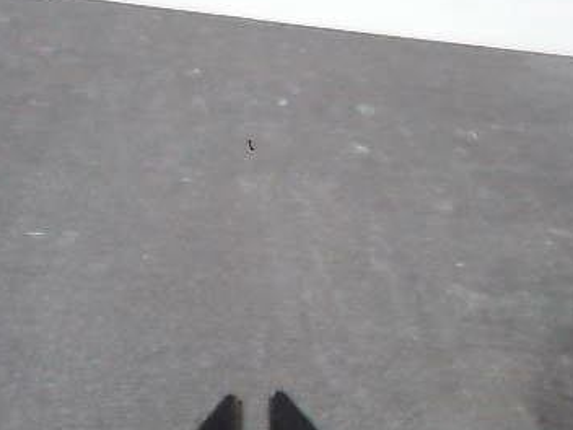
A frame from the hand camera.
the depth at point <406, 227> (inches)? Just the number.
16.7
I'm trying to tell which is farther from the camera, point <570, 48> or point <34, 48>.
point <570, 48>
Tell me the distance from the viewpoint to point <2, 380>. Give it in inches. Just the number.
10.9
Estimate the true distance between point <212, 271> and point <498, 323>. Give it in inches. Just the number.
5.5
